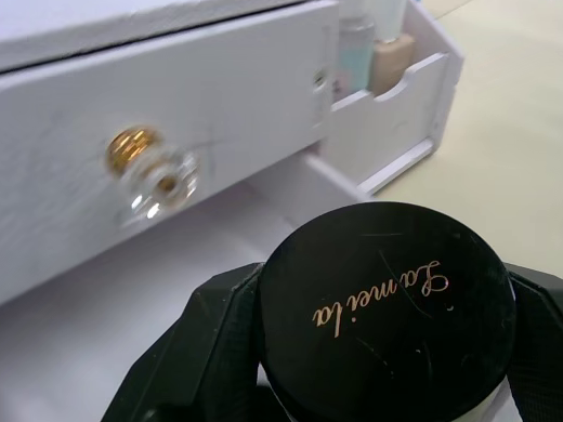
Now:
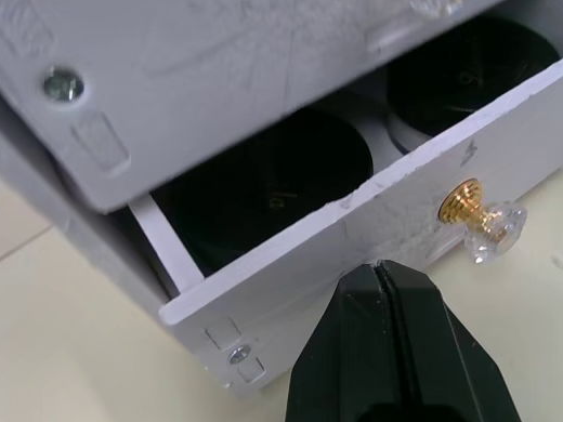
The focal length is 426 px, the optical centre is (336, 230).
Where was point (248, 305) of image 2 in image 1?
out of view
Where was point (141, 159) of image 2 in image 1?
out of view
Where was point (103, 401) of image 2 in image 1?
out of view
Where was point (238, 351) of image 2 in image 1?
out of view
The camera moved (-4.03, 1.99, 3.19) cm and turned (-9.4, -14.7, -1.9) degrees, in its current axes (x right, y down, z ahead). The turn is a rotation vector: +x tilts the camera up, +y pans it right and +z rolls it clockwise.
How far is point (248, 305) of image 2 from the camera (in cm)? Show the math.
Match in image 1: out of view, so can't triangulate
Depth ≈ 8.2 cm
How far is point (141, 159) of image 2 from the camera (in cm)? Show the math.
Match in image 1: out of view, so can't triangulate
Depth ≈ 7.3 cm
